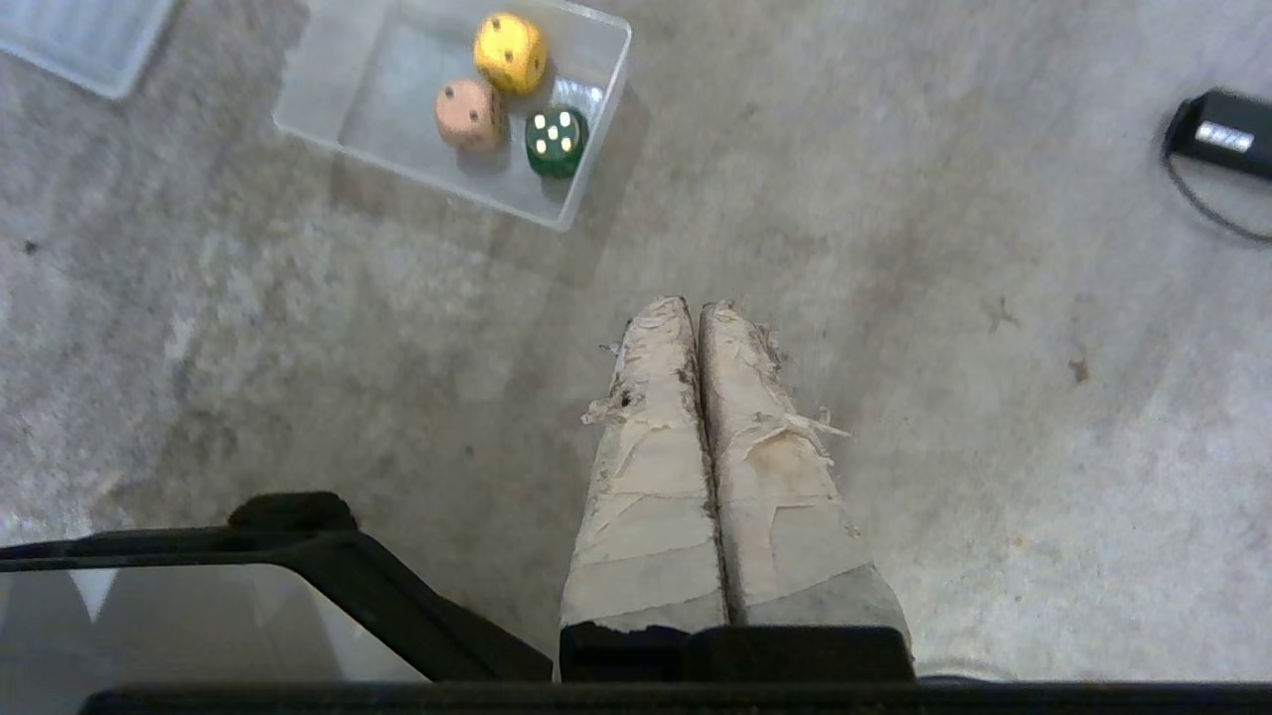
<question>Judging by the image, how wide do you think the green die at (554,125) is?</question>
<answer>around 5.1 cm</answer>
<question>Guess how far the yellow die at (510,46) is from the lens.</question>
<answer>around 54.1 cm</answer>
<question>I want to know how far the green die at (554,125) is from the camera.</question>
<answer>around 53.6 cm</answer>
